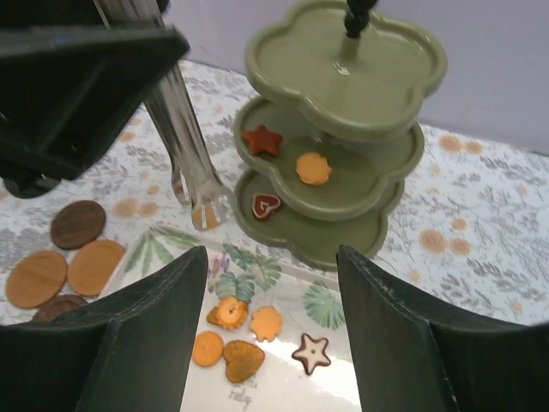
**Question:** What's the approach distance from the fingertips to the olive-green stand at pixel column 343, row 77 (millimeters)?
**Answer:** 233 mm forward.

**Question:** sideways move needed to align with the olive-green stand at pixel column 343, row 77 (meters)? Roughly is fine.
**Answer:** Looks like 0.07 m right.

